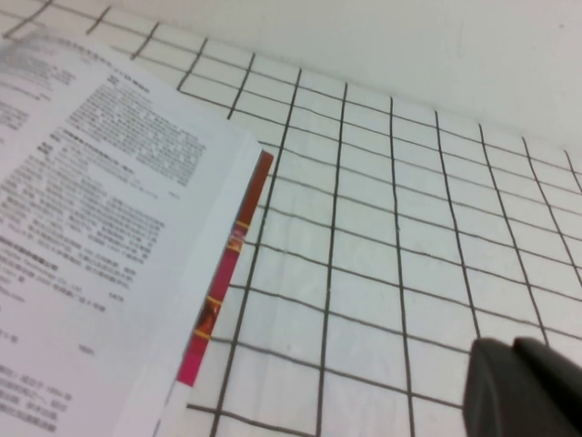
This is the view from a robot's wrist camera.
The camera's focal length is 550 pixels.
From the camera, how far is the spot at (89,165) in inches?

around 12.6 inches

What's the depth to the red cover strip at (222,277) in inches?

around 12.3 inches

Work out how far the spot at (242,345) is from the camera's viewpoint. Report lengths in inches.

around 11.1 inches

